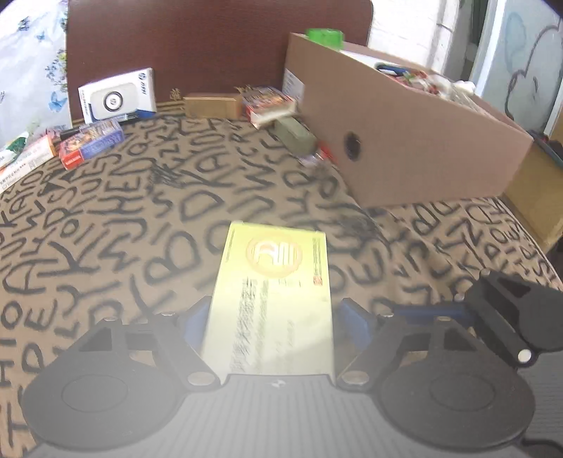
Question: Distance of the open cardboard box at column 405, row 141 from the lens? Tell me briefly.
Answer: About 6.9 inches from the camera.

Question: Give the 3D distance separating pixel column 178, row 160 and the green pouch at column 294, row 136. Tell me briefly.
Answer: 4.9 inches

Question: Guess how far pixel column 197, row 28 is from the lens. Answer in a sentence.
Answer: That's 10.8 inches.

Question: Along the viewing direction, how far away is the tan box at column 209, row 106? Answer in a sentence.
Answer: The camera is 12.0 inches from the tan box at column 209, row 106.

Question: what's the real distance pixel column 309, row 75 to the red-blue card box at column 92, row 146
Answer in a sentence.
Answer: They're about 11.1 inches apart.

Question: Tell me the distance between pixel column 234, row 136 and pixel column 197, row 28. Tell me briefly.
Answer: Around 7.7 inches.

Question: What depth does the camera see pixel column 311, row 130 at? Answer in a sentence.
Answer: The depth is 11.5 inches.

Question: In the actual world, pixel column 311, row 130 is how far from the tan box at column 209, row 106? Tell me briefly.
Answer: 5.4 inches or so.

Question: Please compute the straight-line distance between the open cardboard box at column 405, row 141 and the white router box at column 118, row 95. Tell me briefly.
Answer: Just about 14.6 inches.

